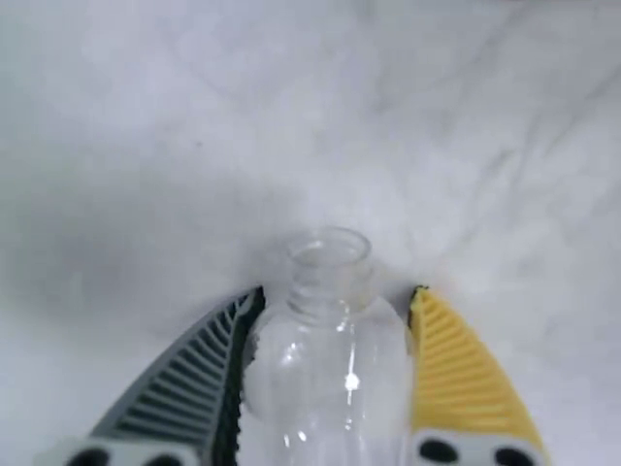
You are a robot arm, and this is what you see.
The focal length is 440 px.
Depth of the spot at x=412, y=228 from the viewer, in meters? Format: JSON
=> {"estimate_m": 0.122}
In this photo, does the spot at x=541, y=377 lie less than 0.08 metres from the point the shot was taken from? Format: JSON
=> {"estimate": false}
Say which is nearer to the lens: the spot at x=51, y=410 or the spot at x=198, y=379. Format: JSON
=> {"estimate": "spot at x=198, y=379"}
Please compute the straight-line distance between the spot at x=51, y=410 and the spot at x=582, y=209. Use meters. Format: JSON
=> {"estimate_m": 0.181}
